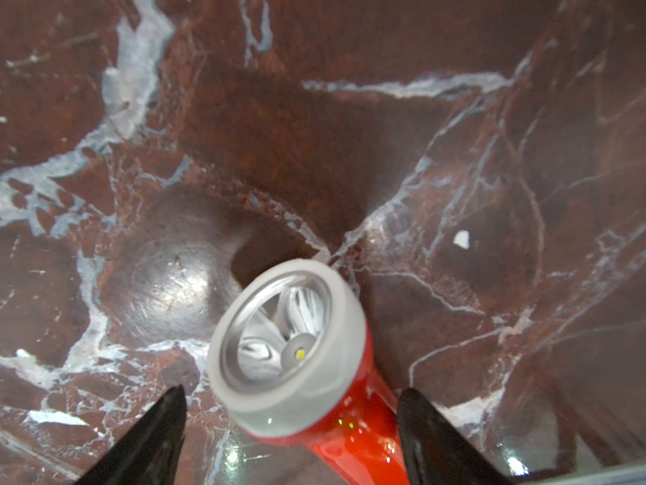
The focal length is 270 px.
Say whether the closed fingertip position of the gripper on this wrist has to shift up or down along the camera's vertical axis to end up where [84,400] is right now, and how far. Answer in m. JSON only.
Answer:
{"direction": "down", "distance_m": 0.021}

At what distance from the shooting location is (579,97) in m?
0.09

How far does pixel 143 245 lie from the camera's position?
0.09 metres

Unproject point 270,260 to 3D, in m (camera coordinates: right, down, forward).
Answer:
(-0.020, 0.006, 0.099)

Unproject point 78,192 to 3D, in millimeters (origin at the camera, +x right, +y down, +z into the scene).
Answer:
(-80, -15, 79)

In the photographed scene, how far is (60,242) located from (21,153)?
1.12 inches

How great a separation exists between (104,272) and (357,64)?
107 millimetres

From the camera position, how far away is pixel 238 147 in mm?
81

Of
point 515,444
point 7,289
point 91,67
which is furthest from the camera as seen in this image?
point 515,444

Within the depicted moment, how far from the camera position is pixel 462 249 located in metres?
0.11

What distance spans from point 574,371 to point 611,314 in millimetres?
32

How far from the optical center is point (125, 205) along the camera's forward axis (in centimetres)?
8.3

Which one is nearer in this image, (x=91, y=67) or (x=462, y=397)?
(x=91, y=67)

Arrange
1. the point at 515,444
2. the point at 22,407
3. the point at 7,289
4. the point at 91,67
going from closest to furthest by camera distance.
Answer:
the point at 91,67 → the point at 7,289 → the point at 22,407 → the point at 515,444

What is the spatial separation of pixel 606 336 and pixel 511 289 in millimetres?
55

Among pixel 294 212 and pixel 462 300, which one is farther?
pixel 462 300

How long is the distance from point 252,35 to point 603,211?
0.13 meters

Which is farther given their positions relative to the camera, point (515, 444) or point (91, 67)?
point (515, 444)

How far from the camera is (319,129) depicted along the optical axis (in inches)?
3.24

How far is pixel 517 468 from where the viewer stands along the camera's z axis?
0.18m

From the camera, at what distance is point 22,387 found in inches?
4.36

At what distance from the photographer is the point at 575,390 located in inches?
5.90

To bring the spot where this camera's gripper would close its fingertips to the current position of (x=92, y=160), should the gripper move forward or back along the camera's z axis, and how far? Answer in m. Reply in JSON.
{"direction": "back", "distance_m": 0.018}

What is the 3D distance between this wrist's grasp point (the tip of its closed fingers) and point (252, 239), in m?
0.05

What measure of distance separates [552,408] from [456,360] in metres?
0.07

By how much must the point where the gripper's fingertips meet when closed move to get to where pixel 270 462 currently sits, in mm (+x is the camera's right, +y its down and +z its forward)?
(-19, 68, 60)

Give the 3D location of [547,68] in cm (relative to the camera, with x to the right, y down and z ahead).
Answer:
(6.1, -4.5, 8.5)
